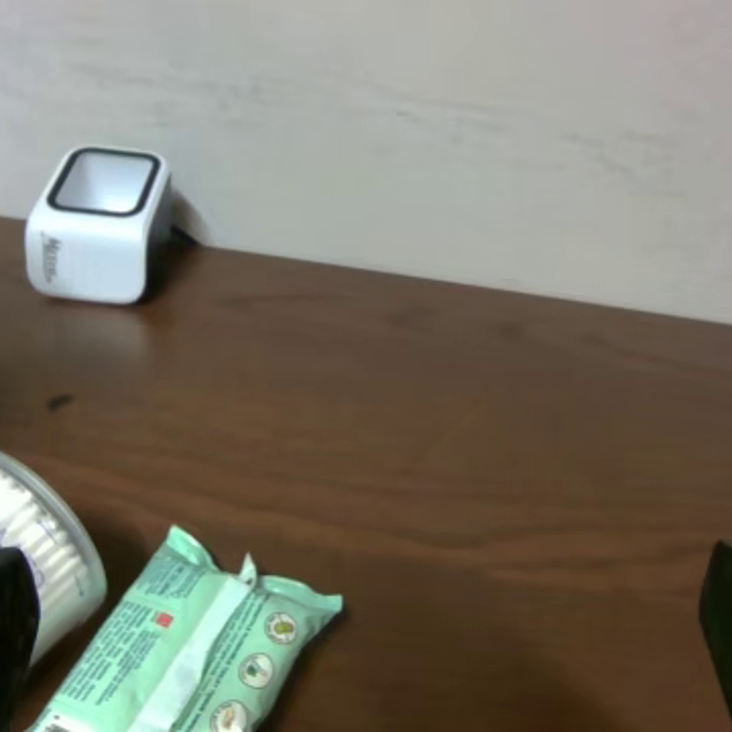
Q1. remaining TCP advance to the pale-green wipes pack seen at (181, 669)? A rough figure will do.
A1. 9 centimetres

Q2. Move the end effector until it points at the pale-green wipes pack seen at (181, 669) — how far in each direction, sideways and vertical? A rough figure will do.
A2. left: 6 centimetres, down: 12 centimetres

